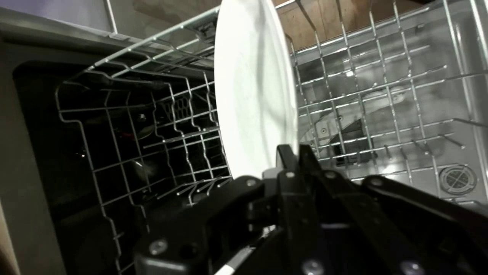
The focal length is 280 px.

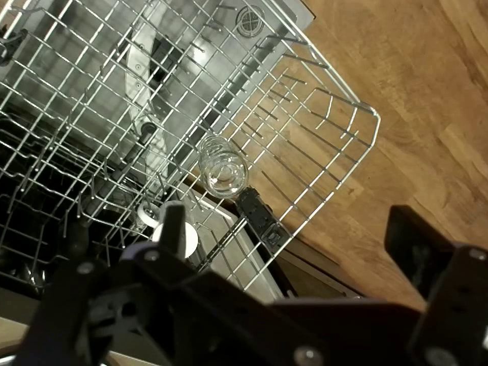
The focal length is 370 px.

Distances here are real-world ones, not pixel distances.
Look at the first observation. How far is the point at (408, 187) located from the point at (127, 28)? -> It comes to 491 millimetres.
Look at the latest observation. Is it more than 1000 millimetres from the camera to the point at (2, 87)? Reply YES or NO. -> NO
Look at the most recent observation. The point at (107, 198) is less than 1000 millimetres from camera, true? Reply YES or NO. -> YES
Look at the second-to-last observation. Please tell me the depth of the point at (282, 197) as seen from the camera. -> The point at (282, 197) sits about 103 millimetres away.
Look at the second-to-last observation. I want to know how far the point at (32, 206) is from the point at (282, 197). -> 297 millimetres or so.
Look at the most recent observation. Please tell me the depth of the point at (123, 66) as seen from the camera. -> It's about 576 millimetres away.
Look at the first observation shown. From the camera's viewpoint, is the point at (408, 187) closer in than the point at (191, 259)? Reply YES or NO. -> NO
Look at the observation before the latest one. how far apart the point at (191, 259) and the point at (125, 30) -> I get 479 millimetres.
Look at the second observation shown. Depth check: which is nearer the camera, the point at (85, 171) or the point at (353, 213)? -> The point at (85, 171) is nearer.
